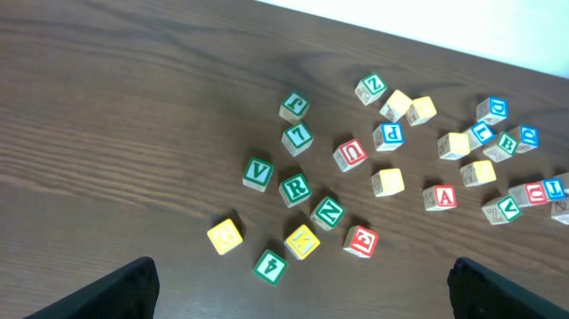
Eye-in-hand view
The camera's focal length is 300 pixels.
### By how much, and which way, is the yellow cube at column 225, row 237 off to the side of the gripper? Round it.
Should be 9 centimeters to the left.

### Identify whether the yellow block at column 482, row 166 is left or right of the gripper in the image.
Hmm, right.

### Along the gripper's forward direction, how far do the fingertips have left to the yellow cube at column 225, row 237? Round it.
20 centimeters from the fingertips.

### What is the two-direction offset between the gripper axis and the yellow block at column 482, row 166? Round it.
It's 26 centimeters to the right and 11 centimeters down in the gripper's frame.

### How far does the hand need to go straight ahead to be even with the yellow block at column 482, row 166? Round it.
Still 31 centimeters.

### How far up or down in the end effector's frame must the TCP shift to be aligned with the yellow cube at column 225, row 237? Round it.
For the arm to point straight at the yellow cube at column 225, row 237, its up/down shift in the gripper frame is 15 centimeters down.

